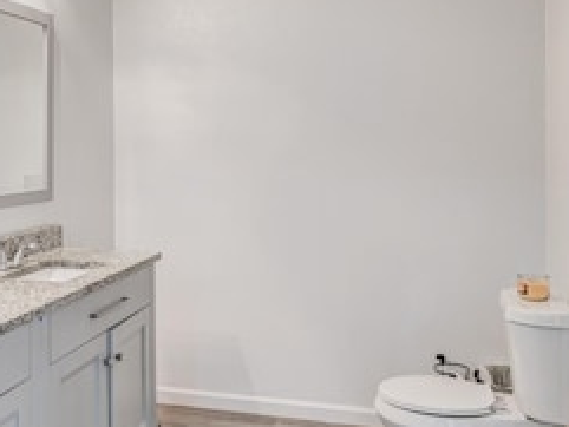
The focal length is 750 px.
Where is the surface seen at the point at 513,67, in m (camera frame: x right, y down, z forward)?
(1.01, -0.66, 3.38)

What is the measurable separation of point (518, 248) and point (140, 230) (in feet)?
5.93

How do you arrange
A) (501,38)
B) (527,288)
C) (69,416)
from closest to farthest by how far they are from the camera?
(69,416), (527,288), (501,38)

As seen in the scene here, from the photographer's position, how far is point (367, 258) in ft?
11.8

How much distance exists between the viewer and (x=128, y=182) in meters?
3.81

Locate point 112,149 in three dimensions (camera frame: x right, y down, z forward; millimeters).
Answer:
(-900, -335, 3785)

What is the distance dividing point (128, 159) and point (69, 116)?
52 centimetres

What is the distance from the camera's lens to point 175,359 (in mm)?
3850

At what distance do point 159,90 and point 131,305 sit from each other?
1.36 m

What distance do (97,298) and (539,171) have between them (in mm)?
2018

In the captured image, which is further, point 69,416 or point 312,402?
point 312,402

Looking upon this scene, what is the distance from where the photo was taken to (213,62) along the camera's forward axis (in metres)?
3.65

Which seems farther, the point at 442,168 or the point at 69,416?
the point at 442,168

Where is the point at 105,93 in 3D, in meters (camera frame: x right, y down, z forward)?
(-0.92, -0.62, 3.68)

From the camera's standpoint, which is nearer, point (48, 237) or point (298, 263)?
point (48, 237)

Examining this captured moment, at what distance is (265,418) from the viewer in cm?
373

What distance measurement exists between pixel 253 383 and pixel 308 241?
29.7 inches

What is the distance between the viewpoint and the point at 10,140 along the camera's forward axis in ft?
9.22

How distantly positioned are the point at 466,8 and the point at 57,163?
77.6 inches

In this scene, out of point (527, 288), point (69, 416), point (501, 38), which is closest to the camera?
point (69, 416)

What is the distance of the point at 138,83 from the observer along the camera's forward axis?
375 centimetres

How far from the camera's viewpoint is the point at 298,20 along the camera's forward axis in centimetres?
355

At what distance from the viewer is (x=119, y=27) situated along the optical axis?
3.73 meters
